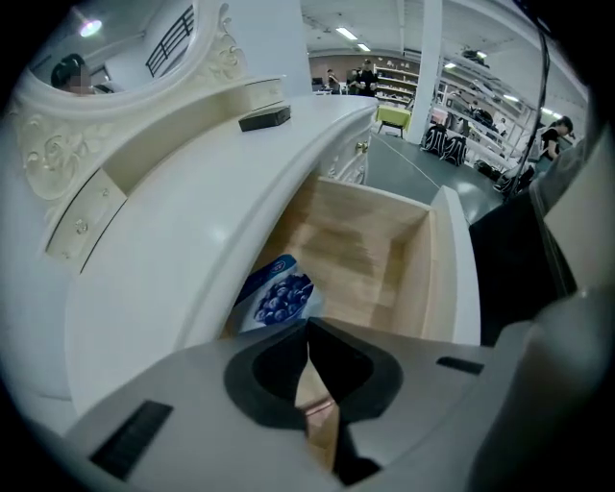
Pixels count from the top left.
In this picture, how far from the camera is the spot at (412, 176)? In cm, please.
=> 119 cm
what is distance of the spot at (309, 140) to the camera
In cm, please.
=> 12 cm
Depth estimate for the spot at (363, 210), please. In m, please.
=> 0.18 m
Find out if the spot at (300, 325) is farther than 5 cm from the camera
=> yes
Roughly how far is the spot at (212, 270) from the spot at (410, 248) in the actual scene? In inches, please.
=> 9 in
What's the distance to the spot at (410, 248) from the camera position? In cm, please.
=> 18 cm
